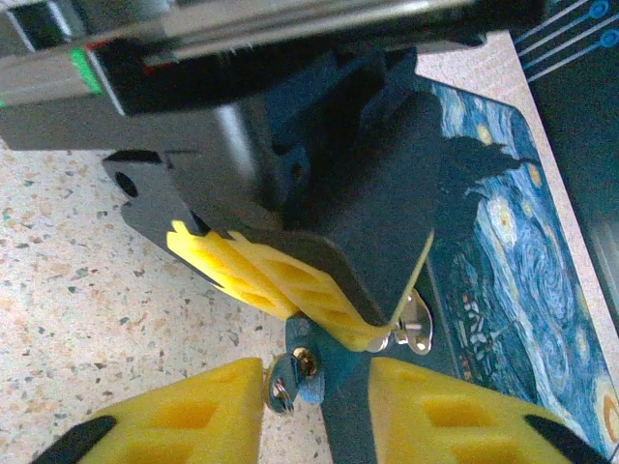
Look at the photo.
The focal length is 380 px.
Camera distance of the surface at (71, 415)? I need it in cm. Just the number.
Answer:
11.3
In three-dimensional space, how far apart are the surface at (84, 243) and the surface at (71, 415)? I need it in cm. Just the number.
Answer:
5.4
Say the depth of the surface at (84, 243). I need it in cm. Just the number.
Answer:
12.7
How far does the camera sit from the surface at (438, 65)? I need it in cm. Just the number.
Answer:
33.1
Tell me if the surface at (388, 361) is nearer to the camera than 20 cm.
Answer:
Yes
